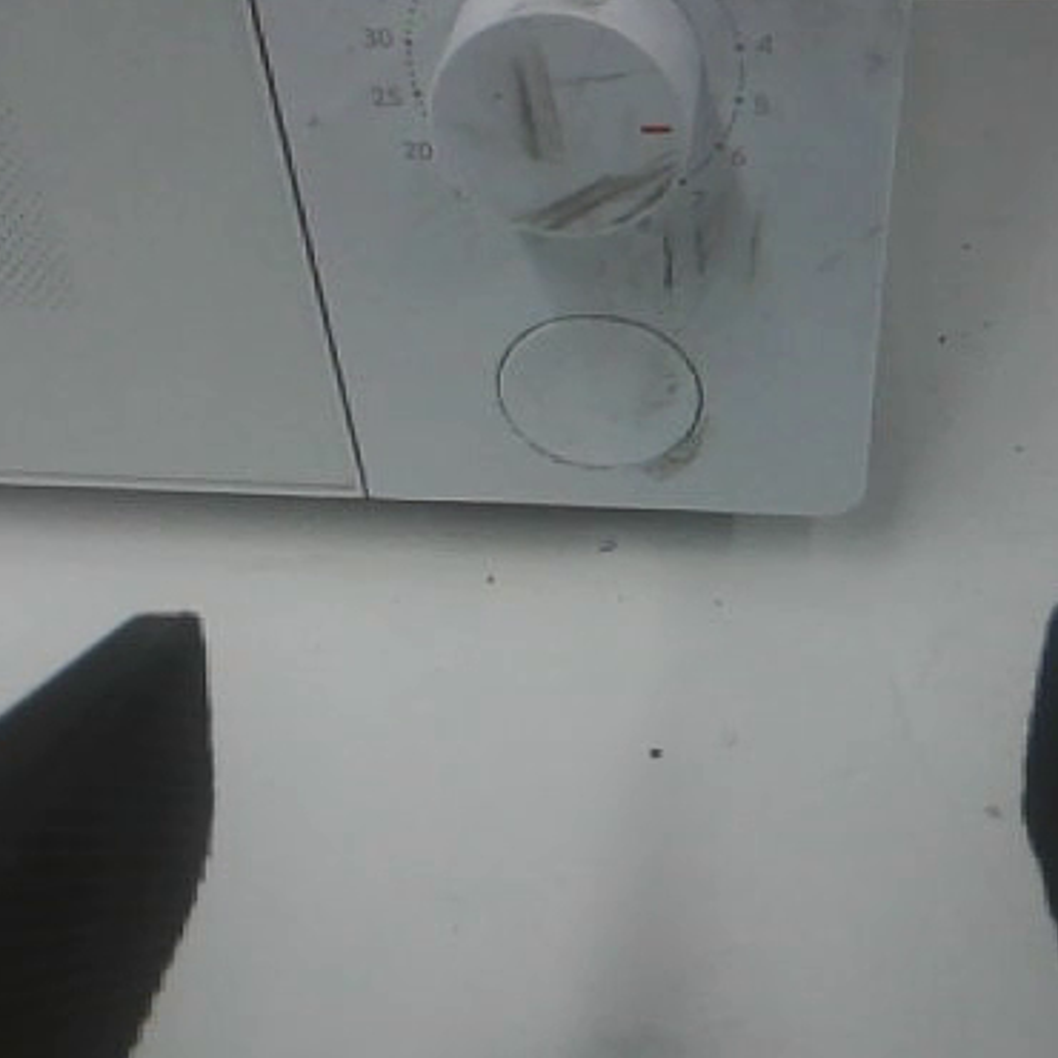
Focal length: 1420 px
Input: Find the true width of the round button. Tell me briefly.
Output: I'd put it at 3.6 centimetres.
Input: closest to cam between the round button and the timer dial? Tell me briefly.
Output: Looks like the timer dial.
